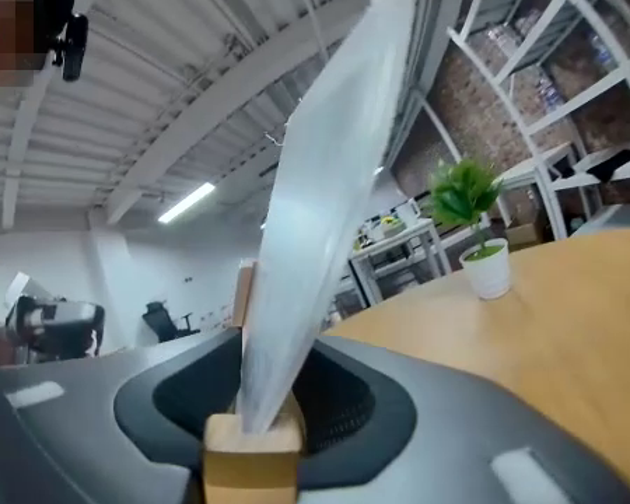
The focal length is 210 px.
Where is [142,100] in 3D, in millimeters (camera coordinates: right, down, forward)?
(-1807, -1650, 1457)

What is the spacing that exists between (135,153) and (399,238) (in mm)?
3516

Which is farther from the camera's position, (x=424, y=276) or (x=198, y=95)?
(x=424, y=276)

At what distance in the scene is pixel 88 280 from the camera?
2.327m

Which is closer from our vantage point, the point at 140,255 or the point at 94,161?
the point at 94,161

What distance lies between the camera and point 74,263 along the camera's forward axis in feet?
7.091

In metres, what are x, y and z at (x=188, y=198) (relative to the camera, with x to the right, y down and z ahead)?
(-2.061, -0.874, 2.993)

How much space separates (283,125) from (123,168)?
2.826 m

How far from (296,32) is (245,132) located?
6.254 feet

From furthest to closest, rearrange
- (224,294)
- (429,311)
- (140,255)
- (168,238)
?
(224,294)
(168,238)
(140,255)
(429,311)

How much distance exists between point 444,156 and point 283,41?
12.295ft

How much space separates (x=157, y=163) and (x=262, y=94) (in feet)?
5.828

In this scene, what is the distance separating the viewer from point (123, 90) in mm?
1212

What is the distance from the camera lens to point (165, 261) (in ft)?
13.218

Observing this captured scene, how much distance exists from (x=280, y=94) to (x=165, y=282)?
429.5cm

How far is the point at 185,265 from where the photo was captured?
453.6 cm

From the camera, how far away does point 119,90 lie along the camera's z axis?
1.182 m

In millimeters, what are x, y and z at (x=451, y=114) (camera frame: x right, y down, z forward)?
(2344, -2145, 2889)

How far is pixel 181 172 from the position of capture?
3.242m

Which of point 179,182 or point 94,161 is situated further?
point 179,182

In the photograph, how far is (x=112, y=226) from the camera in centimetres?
283.0

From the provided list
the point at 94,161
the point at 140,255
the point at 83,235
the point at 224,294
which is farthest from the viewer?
the point at 224,294

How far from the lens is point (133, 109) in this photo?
1.499m
